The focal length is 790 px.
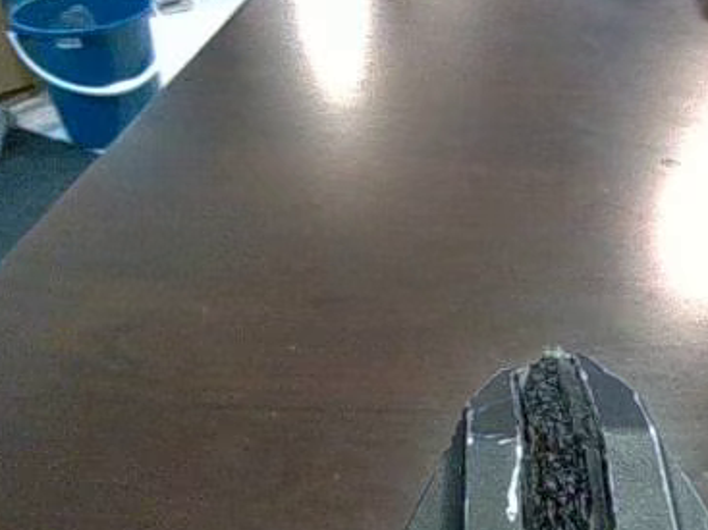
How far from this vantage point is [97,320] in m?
0.23

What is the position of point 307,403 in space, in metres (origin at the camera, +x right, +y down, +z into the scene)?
(-0.012, 0.036, 0.202)

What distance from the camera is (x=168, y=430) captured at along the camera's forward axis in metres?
0.20

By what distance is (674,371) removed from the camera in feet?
0.59

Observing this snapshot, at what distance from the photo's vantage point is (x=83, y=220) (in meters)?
0.28

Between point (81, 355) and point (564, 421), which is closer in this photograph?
point (564, 421)

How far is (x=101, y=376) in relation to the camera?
214 millimetres

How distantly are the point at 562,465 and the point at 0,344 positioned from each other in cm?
19.1

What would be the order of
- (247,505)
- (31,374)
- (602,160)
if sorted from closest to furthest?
(247,505) → (31,374) → (602,160)

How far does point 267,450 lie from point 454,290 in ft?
0.20

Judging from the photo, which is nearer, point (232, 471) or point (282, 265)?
point (232, 471)

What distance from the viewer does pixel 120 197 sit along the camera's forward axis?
28.8 centimetres

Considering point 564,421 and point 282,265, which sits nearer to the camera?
point 564,421

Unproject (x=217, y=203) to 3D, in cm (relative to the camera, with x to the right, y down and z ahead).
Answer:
(-4.7, -2.1, 28.4)

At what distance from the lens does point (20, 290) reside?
0.812 ft

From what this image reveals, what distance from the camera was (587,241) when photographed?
0.23 metres

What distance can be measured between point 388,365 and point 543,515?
0.14 metres

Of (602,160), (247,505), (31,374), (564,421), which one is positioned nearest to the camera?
(564,421)

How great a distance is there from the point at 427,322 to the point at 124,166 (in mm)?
141

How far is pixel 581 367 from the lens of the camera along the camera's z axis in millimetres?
94

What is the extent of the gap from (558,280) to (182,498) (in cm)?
11.1

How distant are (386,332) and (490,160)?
0.244 ft

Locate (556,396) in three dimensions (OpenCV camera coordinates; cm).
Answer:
(2.3, 1.5, 8.8)
